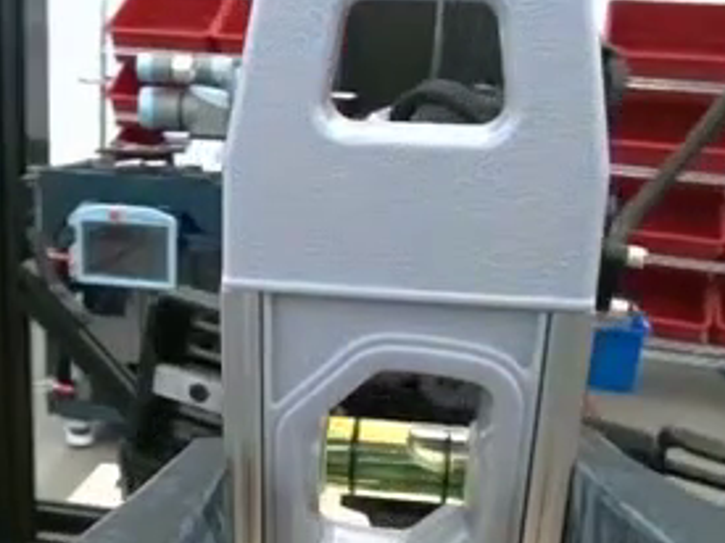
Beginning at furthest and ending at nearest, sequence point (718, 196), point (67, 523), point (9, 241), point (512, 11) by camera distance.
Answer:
point (718, 196) → point (67, 523) → point (9, 241) → point (512, 11)

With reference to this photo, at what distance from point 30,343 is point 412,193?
566 mm

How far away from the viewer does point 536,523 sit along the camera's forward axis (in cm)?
9.5

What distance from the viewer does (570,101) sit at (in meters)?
0.087

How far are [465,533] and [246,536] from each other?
0.085 ft

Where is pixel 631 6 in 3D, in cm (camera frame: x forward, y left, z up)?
(333.4, -100.6, 99.3)

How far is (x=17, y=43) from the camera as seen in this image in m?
0.544

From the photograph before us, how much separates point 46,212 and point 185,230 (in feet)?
1.411

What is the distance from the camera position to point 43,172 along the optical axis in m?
2.464

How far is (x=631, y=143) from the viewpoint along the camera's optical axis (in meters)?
3.360

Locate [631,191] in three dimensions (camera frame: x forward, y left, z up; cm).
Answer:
(340.8, -104.0, 30.7)

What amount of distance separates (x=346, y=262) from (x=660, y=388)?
3.641m

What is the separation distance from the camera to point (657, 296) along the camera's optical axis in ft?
11.377

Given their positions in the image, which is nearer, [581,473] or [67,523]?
[581,473]

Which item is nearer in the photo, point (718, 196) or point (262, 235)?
point (262, 235)

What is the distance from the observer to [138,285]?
2421 millimetres

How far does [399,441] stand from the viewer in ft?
0.757

